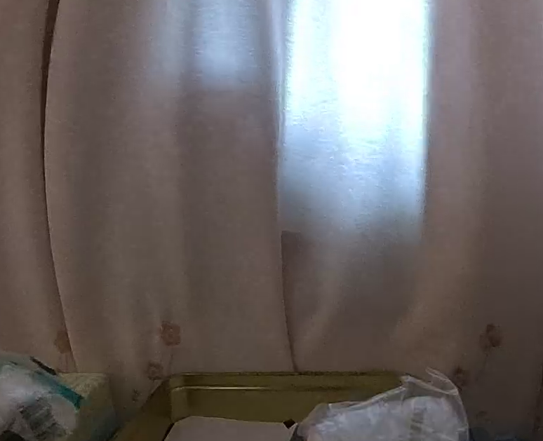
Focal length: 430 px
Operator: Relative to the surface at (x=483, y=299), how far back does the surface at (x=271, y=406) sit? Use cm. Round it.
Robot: 6
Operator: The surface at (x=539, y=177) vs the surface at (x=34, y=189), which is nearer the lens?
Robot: surface at (x=539, y=177)
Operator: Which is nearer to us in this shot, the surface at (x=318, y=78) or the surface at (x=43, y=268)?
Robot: surface at (x=318, y=78)
